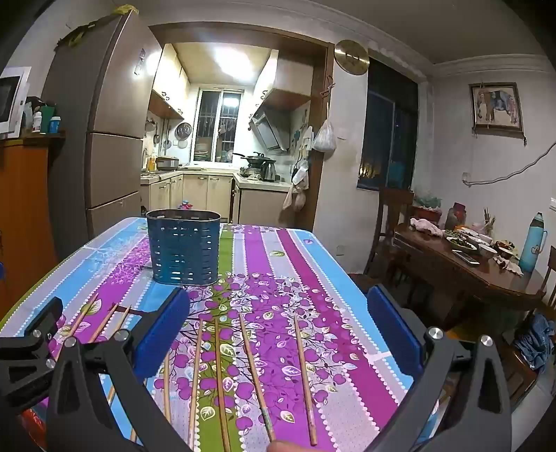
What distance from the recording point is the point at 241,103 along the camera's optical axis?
3265mm

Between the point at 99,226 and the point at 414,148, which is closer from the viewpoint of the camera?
the point at 99,226

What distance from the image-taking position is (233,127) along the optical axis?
11.202ft

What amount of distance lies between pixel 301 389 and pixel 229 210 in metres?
3.12

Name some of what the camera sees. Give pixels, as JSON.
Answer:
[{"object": "wooden dining table", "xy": [487, 272]}]

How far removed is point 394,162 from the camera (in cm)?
187.0

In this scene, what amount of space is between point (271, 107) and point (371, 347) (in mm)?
2464

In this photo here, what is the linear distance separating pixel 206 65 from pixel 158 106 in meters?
0.89

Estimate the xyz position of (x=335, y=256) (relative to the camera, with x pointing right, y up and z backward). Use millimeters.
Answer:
(518, -277, -1874)

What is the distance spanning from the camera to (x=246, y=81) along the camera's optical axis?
9.350 ft

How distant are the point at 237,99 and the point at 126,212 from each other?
10.097 ft

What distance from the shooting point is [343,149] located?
1.59 m

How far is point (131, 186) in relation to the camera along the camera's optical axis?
1.09 m

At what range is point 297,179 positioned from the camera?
1688 mm

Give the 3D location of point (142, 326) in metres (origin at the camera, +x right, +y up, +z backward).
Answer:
(-0.058, -0.042, -0.070)

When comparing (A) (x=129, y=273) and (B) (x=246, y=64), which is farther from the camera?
(B) (x=246, y=64)

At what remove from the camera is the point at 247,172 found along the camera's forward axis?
230.1 cm
